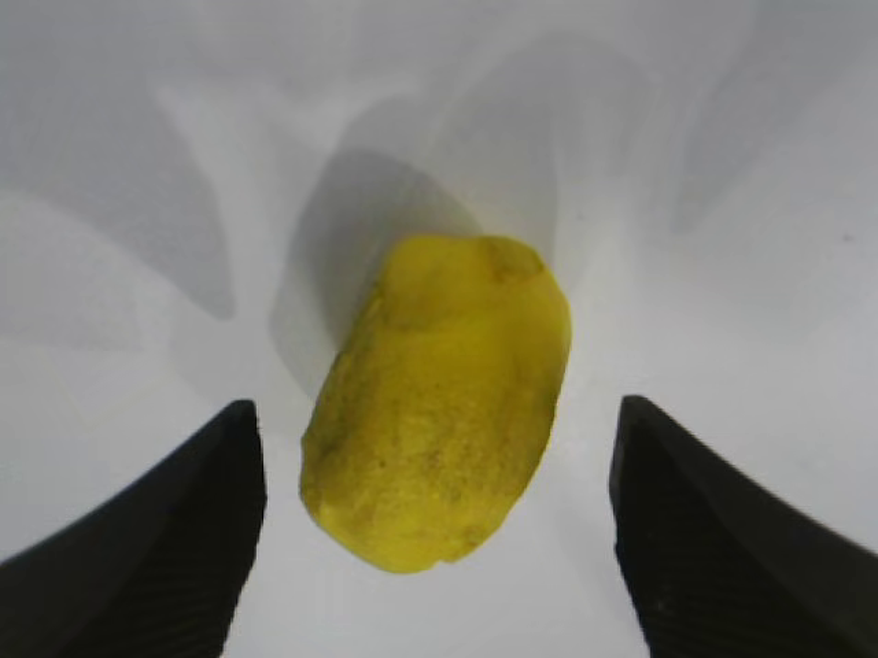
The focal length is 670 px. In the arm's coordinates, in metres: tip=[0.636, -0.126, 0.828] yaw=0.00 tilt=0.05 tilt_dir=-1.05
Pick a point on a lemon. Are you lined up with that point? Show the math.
Lemon: pixel (438, 400)
Where the gripper would land: (435, 444)
Error right in the picture ≈ 0.000 m
Error up in the picture ≈ 0.010 m
Picture right, in the arm's axes = (cos(yaw), sin(yaw)) = (cos(0.00), sin(0.00)) = (1.000, 0.000)
Picture up, in the arm's axes = (-sin(yaw), cos(yaw)) = (0.000, 1.000)
Move = error right * picture right + error up * picture up = 0.000 * (1.000, 0.000) + 0.010 * (0.000, 1.000) = (0.000, 0.010) m
New position = tip + move = (0.636, -0.126) + (0.000, 0.010) = (0.636, -0.116) m
Distance to move = sqrt(0.000^2 + 0.010^2) = 0.010 m
Lined up (within 0.02 m)? 0.010 < 0.02, so yes
